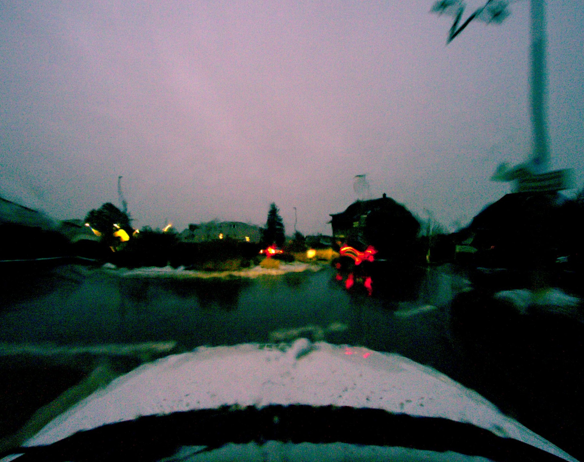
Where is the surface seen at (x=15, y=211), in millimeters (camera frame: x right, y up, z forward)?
(-26940, 1911, 24429)

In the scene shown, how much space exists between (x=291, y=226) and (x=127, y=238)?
40.0 metres

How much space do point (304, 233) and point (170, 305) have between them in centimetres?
4613

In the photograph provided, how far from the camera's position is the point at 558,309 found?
4684 millimetres

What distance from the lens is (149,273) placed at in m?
10.8

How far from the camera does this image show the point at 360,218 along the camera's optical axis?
2844 centimetres

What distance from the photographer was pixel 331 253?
3268 cm

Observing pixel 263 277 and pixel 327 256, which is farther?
pixel 327 256

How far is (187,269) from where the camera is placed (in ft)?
38.6

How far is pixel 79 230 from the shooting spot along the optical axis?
2943 cm

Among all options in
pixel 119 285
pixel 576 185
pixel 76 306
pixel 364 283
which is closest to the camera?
pixel 576 185

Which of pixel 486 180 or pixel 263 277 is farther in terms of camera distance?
pixel 263 277

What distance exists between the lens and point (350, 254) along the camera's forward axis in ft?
58.1

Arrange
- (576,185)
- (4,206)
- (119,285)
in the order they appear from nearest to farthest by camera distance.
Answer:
(576,185), (119,285), (4,206)

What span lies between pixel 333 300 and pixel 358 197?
22389 mm

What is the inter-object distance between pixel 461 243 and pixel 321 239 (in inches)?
1112

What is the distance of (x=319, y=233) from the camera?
46.2 metres

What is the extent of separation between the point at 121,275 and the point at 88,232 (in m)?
32.6

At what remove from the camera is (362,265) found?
17.6m

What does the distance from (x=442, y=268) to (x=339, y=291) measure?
1354cm

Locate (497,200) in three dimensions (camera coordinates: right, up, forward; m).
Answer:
(3.57, 0.52, 4.97)

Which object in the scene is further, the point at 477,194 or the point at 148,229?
the point at 148,229

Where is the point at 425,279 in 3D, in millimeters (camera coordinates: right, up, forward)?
(11928, -4348, 24821)
